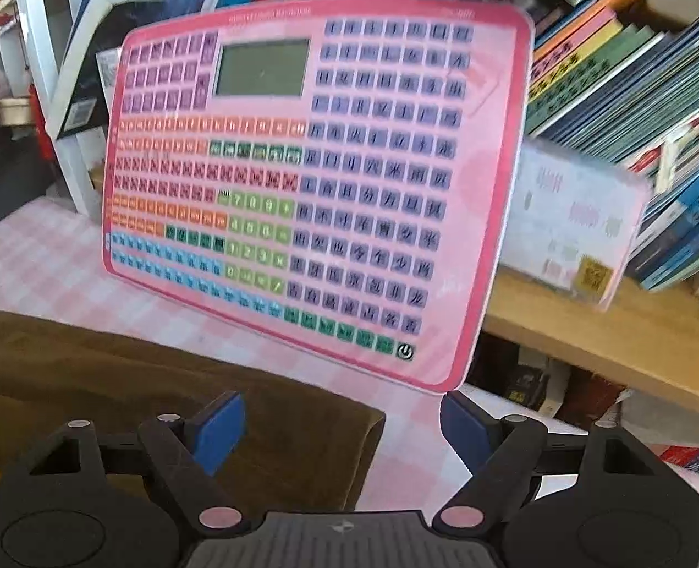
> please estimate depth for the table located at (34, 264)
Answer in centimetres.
34.9 centimetres from the camera.
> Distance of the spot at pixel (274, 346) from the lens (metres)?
That's 0.255 metres.
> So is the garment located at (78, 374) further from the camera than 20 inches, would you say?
No
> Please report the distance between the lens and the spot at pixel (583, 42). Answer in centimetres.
Around 16.8 centimetres.
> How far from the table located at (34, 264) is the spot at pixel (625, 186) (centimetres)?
Looks like 51.5 centimetres.
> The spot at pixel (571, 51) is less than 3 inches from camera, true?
No
